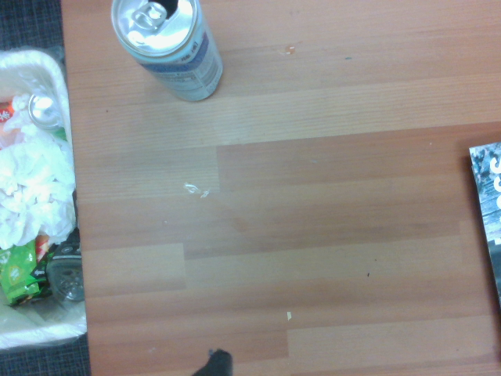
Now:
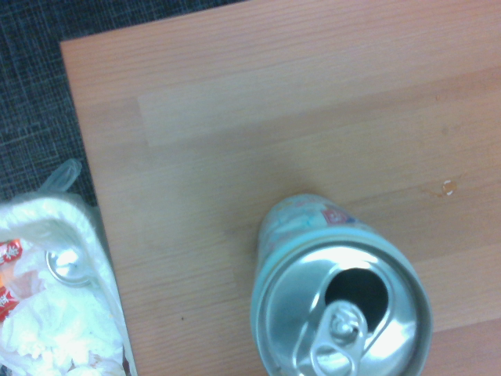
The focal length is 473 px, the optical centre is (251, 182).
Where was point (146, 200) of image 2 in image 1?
[95, 30]
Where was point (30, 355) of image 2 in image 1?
[4, 190]
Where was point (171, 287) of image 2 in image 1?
[102, 90]
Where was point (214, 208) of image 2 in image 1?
hidden
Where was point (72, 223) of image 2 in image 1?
[49, 69]
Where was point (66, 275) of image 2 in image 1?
[40, 117]
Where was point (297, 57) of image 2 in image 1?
out of view
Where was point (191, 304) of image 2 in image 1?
[114, 103]
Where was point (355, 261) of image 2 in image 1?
out of view
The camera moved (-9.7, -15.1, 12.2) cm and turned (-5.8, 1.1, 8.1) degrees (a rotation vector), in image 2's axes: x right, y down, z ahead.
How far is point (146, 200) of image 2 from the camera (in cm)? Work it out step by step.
Same point in image 1: (95, 30)
Lens distortion: small
Corrected for the turn = (95, 30) rotated by (5.8, -1.1, -8.1) degrees = (55, 0)
Shift in y = 0 - 200 = -200 px
Pixels from centre = 0 - 182 = -182 px
Depth = (focal length * move down - pixels from centre * move ahead) / shift = (473 * (-15.1) - (-182) * 12.2) / (-200) = (-7142.3 - (-2220.4)) / (-200) = -4921.9 / (-200) = 24.6 cm
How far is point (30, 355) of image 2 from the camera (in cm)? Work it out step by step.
Same point in image 1: (4, 190)
Lens distortion: small
Corrected for the turn = (4, 190) rotated by (5.8, -1.1, -8.1) degrees = (-7, 178)
Shift in y = 178 - 355 = -177 px
Pixels from centre = 178 - 182 = -4 px
Depth = (focal length * move down - pixels from centre * move ahead) / shift = (473 * (-15.1) - (-4) * 12.2) / (-177) = (-7142.3 - (-48.8)) / (-177) = -7093.5 / (-177) = 40.1 cm
